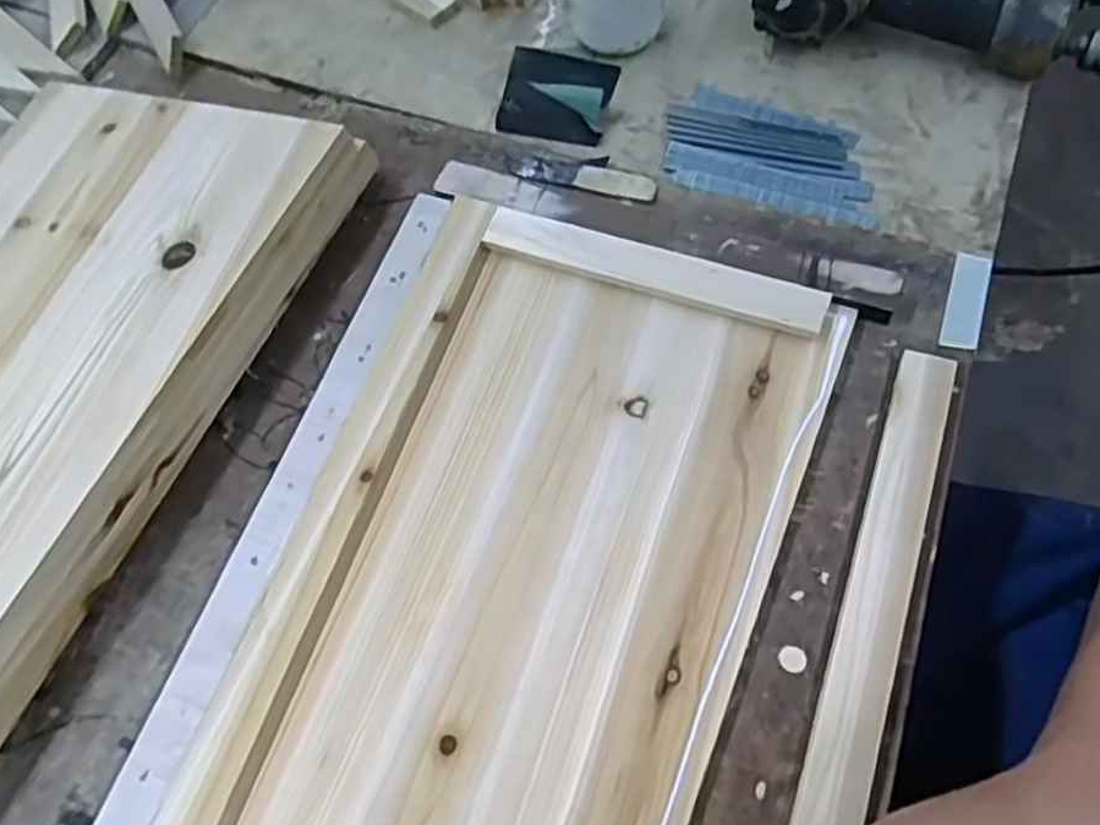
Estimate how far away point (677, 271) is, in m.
0.47
